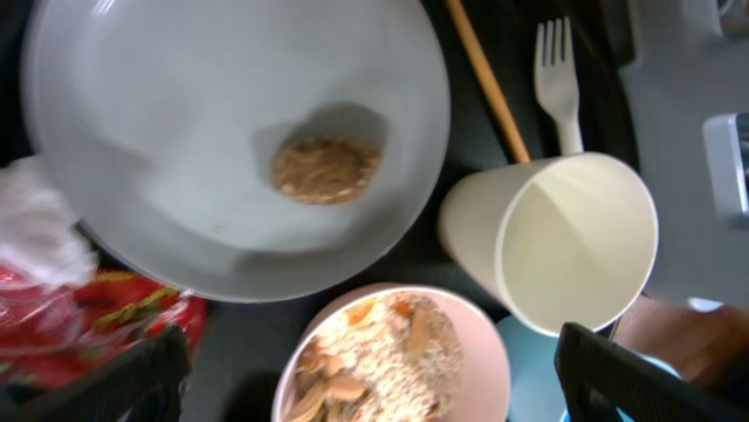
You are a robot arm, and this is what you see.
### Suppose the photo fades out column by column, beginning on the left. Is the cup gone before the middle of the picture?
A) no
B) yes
A

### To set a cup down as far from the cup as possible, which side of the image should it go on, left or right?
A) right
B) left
B

